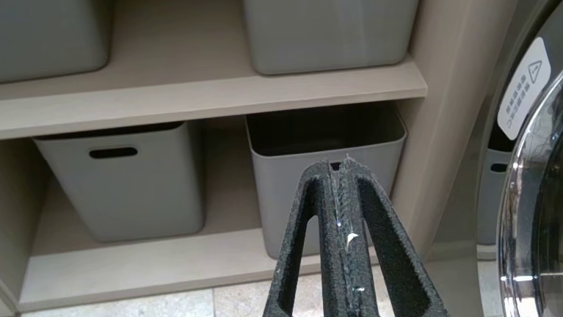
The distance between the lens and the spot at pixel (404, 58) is 72.4 cm.
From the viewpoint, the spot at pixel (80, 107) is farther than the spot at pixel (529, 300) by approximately 19.5 cm.
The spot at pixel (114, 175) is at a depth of 83.5 cm.
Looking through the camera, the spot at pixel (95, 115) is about 65.1 cm away.
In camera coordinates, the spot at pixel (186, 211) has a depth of 93.1 cm.
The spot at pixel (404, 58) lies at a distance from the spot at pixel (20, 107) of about 55.6 cm.
